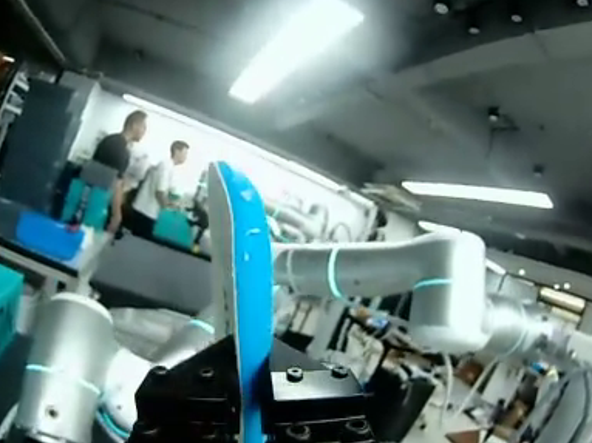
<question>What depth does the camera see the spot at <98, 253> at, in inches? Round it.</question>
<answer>59 inches</answer>
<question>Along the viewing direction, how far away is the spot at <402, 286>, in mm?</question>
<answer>499 millimeters</answer>
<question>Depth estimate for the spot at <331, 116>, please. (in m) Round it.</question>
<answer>4.18 meters</answer>
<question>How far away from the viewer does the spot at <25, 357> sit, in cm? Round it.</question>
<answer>48 centimeters</answer>
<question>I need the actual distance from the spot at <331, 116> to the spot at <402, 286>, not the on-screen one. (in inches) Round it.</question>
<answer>157 inches</answer>
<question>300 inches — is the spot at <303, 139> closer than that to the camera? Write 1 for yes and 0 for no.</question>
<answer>1</answer>
